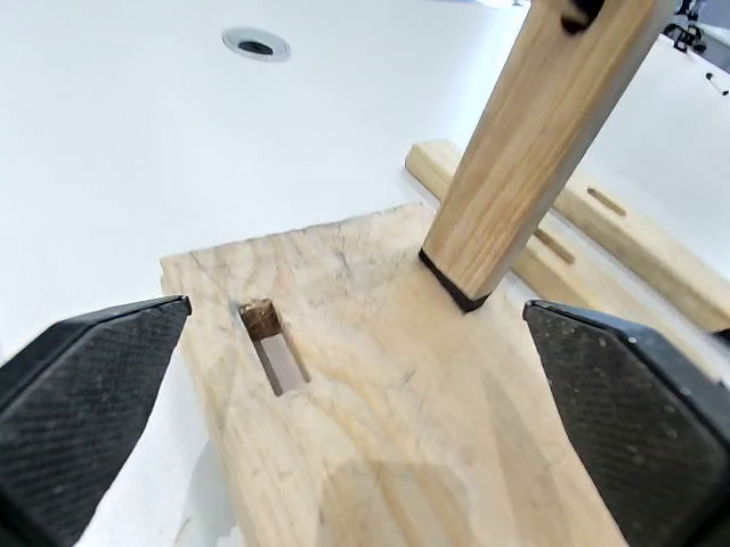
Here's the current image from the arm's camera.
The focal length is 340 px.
(1) I need to know which is nearer the camera, pixel (259,76) or pixel (104,237).
Solution: Pixel (104,237)
(2) Say whether pixel (299,138) sits closer to the lens than pixel (81,245) does. Answer yes or no.
Solution: No
(3) Along the viewing direction, how far away is pixel (238,109)?
Solution: Around 10.1 inches
(4) Check whether the distance from the camera to pixel (197,258) is below 9 inches. Answer yes or no.
Solution: Yes
(5) depth of pixel (297,205)
Solution: Around 7.9 inches
(6) Please determine how far apart pixel (81,245) and pixel (297,205) are.
Solution: Around 4.2 inches
